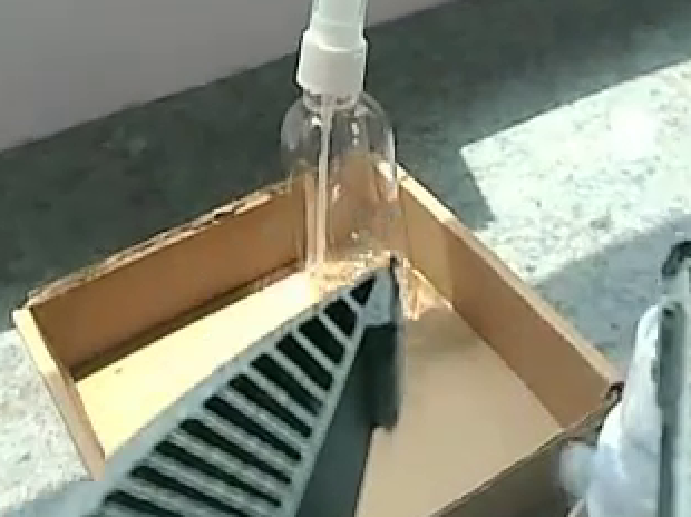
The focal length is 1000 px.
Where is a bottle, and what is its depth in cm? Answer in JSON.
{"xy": [339, 141], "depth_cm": 35.4}
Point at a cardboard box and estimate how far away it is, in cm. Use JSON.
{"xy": [130, 330], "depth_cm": 39.0}
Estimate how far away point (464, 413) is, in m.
0.361
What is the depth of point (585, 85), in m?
0.515
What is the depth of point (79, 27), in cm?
47.8
